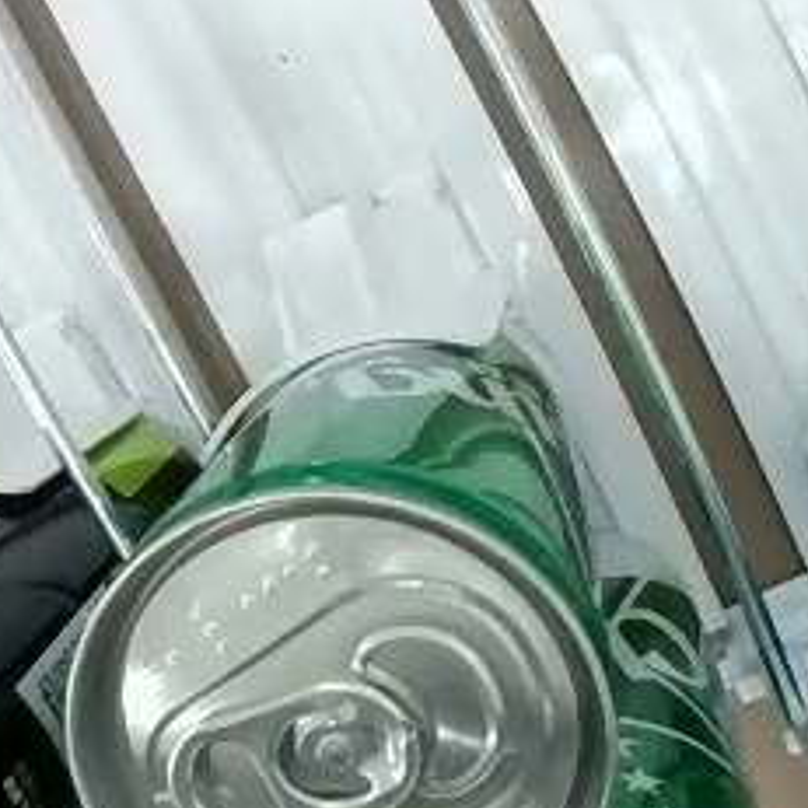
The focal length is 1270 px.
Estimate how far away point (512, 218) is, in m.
0.224
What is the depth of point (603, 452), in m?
0.235
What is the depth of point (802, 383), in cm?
22.9
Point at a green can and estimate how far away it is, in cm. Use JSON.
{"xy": [344, 704], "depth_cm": 11.0}
